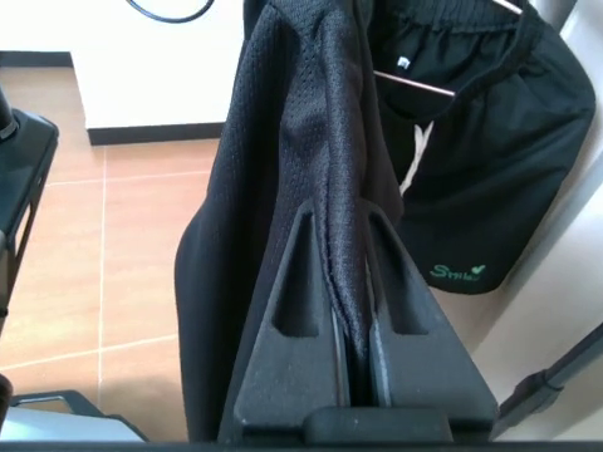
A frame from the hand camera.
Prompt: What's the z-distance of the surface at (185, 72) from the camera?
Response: 1.689 meters

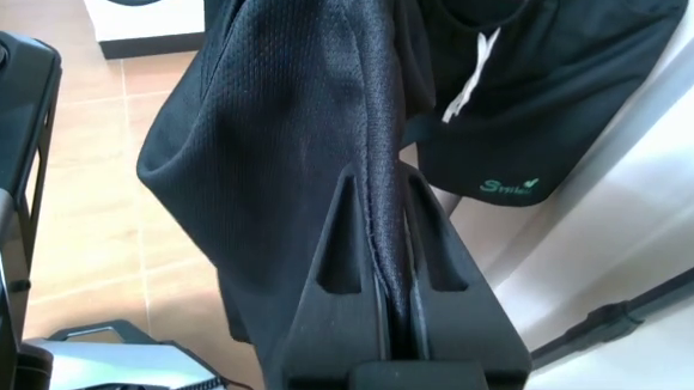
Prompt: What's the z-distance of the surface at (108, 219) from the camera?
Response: 1.128 meters

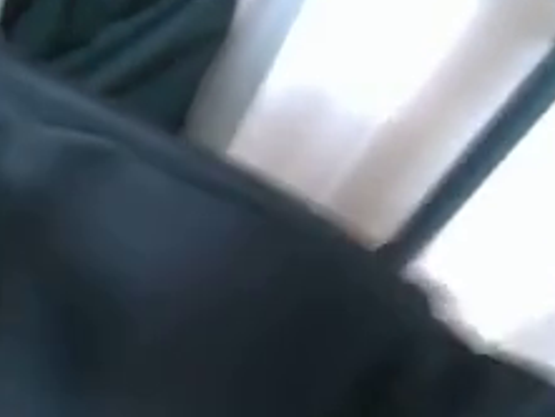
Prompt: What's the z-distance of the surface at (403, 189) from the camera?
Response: 0.691 meters

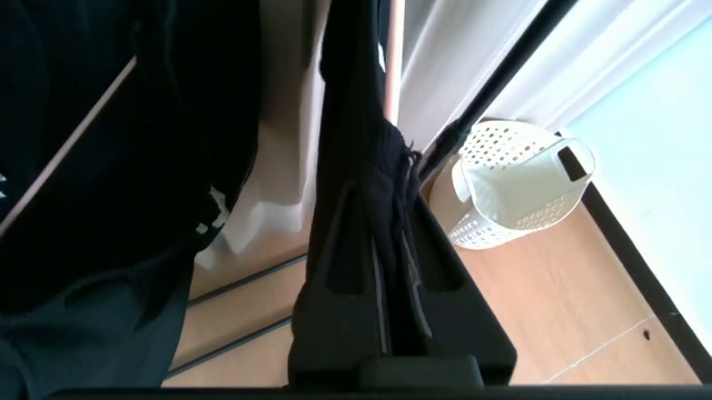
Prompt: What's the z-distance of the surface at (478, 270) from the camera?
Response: 1.297 meters

